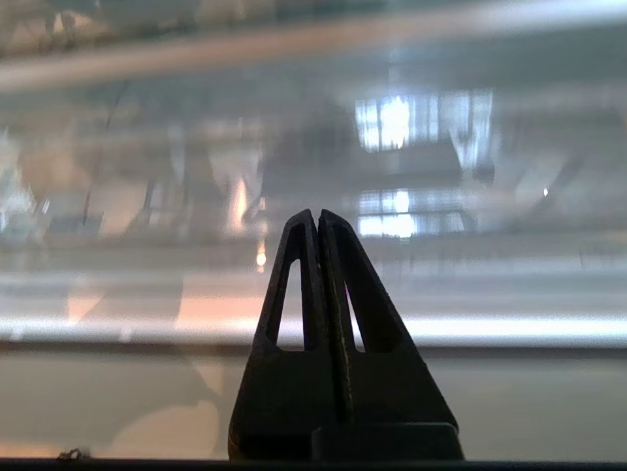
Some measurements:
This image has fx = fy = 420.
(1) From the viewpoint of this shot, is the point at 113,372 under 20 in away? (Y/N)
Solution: Y
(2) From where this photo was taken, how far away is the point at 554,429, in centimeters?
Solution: 23.1 cm
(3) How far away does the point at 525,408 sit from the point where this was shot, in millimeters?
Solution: 236 mm
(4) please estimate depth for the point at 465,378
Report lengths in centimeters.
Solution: 24.5 cm
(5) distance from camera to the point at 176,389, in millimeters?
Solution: 259 mm
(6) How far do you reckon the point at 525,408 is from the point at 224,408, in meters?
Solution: 0.170 m
